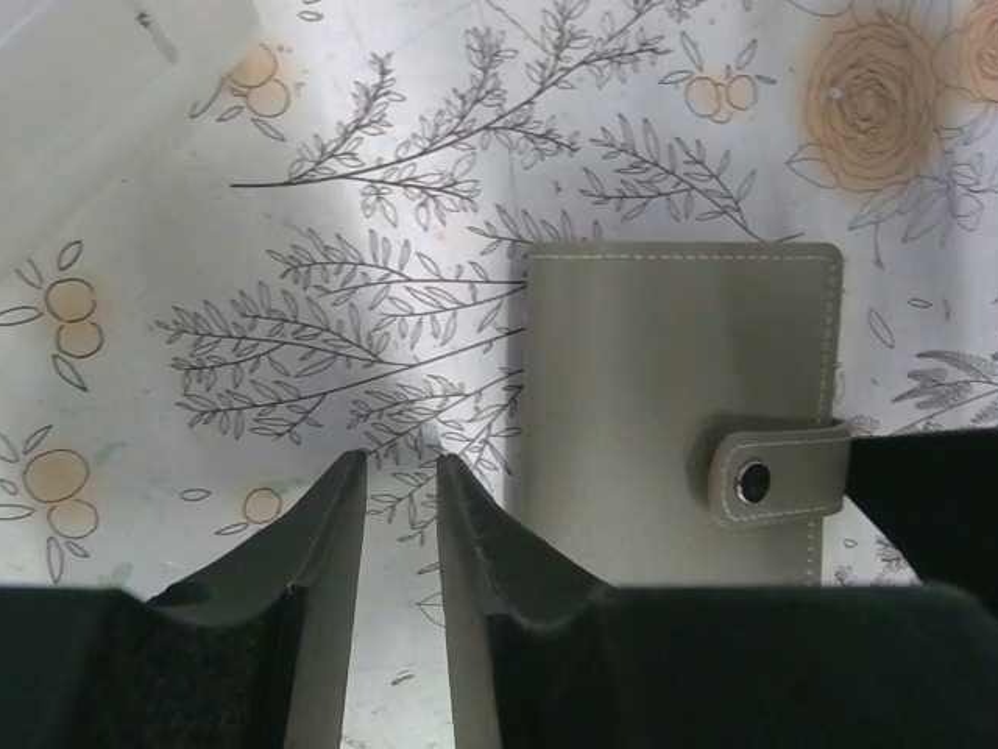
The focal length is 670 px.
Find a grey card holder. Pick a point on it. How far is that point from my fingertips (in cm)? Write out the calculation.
Where the fingertips would meet: pixel (402, 466), depth ≈ 14.9 cm
Grey card holder: pixel (686, 443), depth ≈ 14.7 cm
Forward = object depth - fingertip depth = 14.7 - 14.9 = -0.2 cm
Right of the fingertips ≈ 6.3 cm
Down from the fingertips ≈ -0.5 cm
Total distance = sqrt(forward^2 + right^2 + down^2) = sqrt((-0.2)^2 + 6.3^2 + (-0.5)^2) = 6.3 cm
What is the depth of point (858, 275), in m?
0.173
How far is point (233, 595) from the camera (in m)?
0.072
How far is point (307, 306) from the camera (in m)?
0.146
